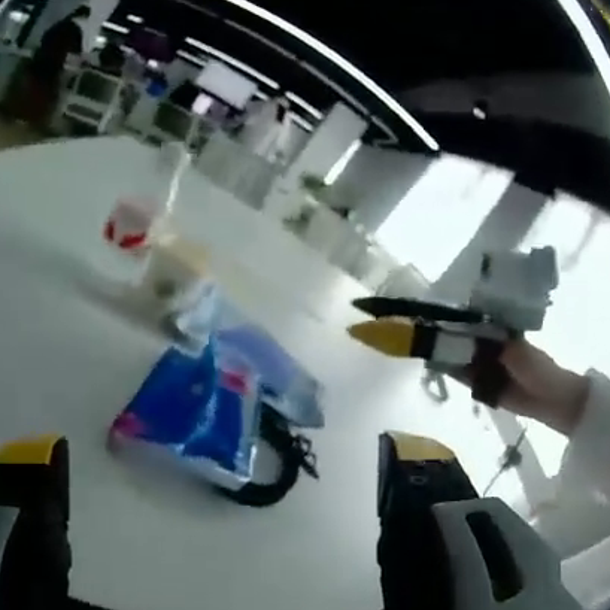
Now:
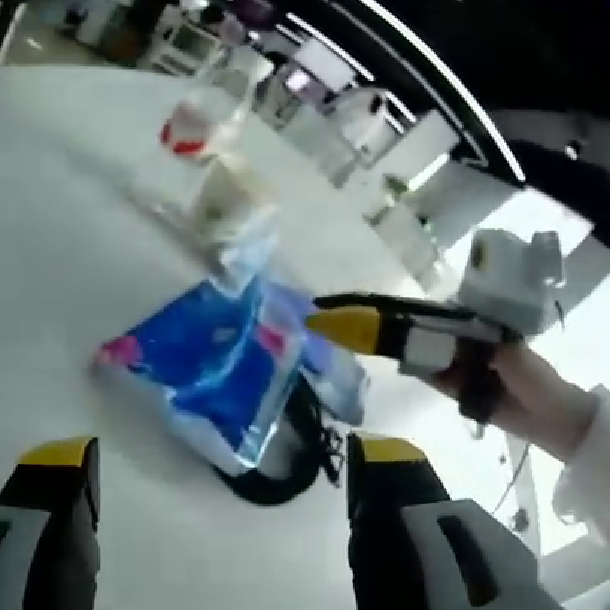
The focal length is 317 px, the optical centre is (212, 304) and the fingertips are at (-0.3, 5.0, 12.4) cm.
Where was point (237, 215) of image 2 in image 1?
[187, 289]
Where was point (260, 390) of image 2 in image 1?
[237, 424]
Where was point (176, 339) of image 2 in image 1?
[164, 404]
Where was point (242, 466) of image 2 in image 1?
[240, 481]
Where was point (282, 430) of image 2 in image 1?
[261, 448]
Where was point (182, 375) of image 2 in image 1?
[180, 432]
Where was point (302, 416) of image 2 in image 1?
[274, 433]
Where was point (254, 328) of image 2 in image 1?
[220, 377]
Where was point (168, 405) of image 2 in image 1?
[178, 457]
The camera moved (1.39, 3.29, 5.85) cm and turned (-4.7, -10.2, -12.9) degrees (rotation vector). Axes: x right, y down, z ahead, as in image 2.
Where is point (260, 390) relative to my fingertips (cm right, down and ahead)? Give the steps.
Same point in image 1: (237, 424)
Lens distortion: too large to triangulate
Depth ≈ 18.9 cm
Right of the camera ≈ 2.9 cm
Down from the camera ≈ 5.3 cm
Offset = (right, down, depth) - fingertips = (2.9, 5.3, 18.9) - (-0.3, 5.0, 12.4) = (3.2, 0.3, 6.5) cm
Between the fingers? no
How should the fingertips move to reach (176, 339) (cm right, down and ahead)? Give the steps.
Same point in image 1: (164, 404)
Lens distortion: too large to triangulate
Depth ≈ 20.1 cm
Right of the camera = (x - centre x) * depth / focal length = (176 - 212) * 20.1 / 317 = -2.3 cm
Down from the camera = (y - centre y) * depth / focal length = (339 - 304) * 20.1 / 317 = 2.2 cm
Offset = (right, down, depth) - fingertips = (-2.3, 2.2, 20.1) - (-0.3, 5.0, 12.4) = (-2.0, -2.8, 7.7) cm
Between the fingers? no
